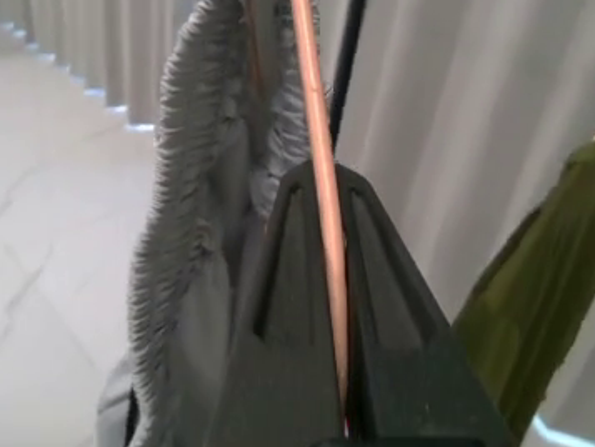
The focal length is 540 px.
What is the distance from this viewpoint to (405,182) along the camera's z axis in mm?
1452

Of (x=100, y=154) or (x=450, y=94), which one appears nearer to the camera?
(x=450, y=94)

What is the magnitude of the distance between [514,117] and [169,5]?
1.270m

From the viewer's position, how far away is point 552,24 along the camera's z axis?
3.373 feet

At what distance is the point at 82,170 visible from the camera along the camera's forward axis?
6.455ft

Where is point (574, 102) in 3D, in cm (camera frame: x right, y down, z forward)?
(53.6, -23.5, 104.5)

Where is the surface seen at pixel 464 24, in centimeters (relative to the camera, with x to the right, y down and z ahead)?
(36.7, -44.1, 117.5)

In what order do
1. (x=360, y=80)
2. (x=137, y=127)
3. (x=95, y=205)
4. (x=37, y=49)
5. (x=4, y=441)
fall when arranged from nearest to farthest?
(x=4, y=441) < (x=360, y=80) < (x=95, y=205) < (x=137, y=127) < (x=37, y=49)

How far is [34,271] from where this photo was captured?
1532 millimetres

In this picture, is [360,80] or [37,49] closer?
[360,80]

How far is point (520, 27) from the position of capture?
1.076 m

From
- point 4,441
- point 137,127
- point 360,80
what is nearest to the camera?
point 4,441

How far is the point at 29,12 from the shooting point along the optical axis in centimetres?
275.2

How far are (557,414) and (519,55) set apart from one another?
2.776 ft

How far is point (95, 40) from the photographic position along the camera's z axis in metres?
2.364

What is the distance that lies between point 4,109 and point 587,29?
2.221 m

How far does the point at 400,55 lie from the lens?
1296 millimetres

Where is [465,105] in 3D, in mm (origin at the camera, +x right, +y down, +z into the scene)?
(385, -271, 1235)

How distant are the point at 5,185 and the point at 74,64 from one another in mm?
1023

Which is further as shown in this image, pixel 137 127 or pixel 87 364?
pixel 137 127

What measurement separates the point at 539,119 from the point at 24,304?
1349 mm

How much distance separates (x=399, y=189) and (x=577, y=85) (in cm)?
54.0

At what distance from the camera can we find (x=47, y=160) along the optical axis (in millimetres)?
1985
